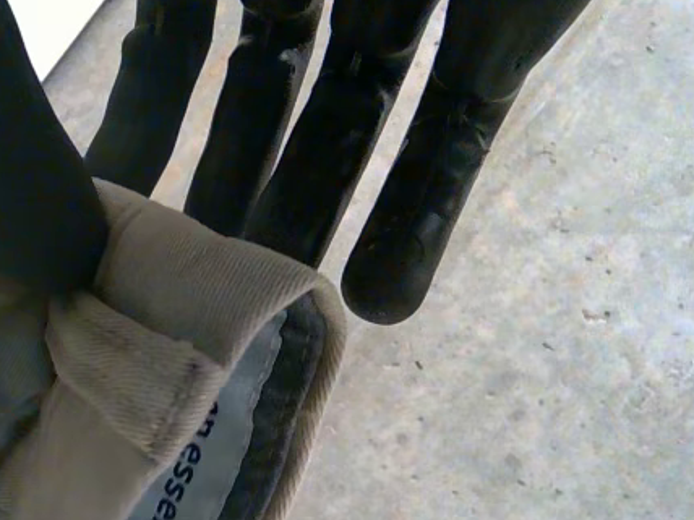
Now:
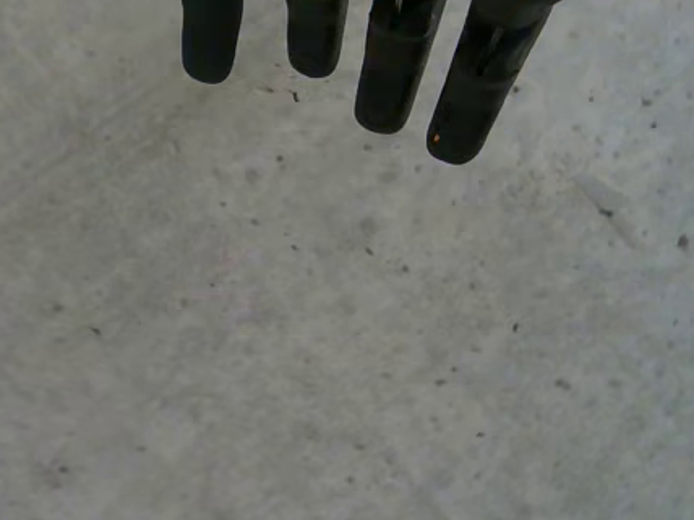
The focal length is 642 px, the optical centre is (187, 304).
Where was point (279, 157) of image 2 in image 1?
[420, 418]
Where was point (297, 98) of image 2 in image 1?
[420, 365]
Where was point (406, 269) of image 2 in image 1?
[559, 492]
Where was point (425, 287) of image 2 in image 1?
[582, 505]
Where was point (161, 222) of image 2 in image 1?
[339, 492]
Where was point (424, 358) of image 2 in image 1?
out of view
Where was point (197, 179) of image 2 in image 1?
[357, 450]
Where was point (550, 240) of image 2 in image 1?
[687, 440]
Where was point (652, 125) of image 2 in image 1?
out of view
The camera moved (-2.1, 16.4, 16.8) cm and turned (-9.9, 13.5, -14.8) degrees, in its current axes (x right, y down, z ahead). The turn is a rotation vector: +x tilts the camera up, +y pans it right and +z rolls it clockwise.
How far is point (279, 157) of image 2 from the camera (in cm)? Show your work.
Same point in image 1: (420, 418)
Lens distortion: small
Without the rotation = (420, 418) rotated by (9.9, -13.5, 14.8) degrees = (238, 337)
Parallax in y = 337 - 157 = 180 px
Pixels from centre = 337 - 304 = 33 px
Depth = (focal length * move down - pixels from centre * move ahead) / parallax = (642 * 16.4 - 33 * 16.8) / 180 = (10528.8 - 554.4) / 180 = 9974.4 / 180 = 55.4 cm
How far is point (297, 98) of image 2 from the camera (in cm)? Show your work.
Same point in image 1: (420, 365)
Lens distortion: small
Without the rotation = (420, 365) rotated by (9.9, -13.5, 14.8) degrees = (252, 290)
Parallax in y = 290 - 98 = 192 px
Pixels from centre = 290 - 304 = -14 px
Depth = (focal length * move down - pixels from centre * move ahead) / parallax = (642 * 16.4 - (-14) * 16.8) / 192 = (10528.8 - (-235.2)) / 192 = 10764 / 192 = 56.1 cm
